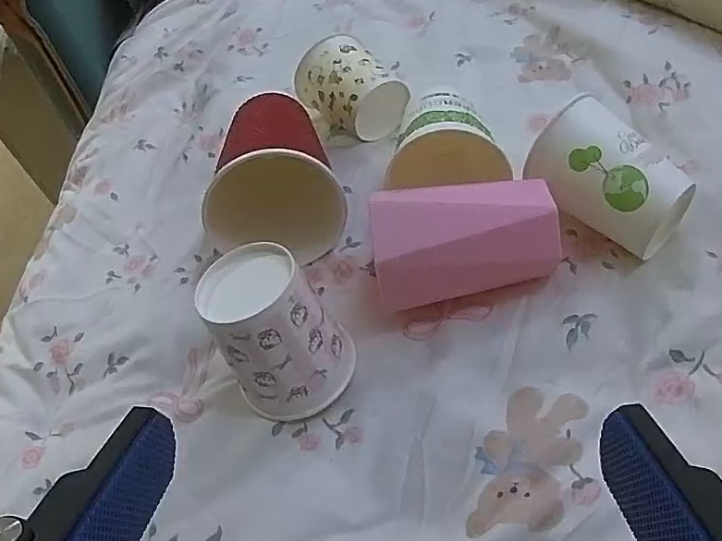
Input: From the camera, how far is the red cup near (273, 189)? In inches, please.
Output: 13.1 in.
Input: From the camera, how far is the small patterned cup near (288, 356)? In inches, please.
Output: 10.5 in.
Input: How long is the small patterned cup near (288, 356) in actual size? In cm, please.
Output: 9.4 cm.
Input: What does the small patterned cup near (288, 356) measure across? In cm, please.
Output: 5.4 cm.
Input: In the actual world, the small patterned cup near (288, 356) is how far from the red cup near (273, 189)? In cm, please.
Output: 11.2 cm.
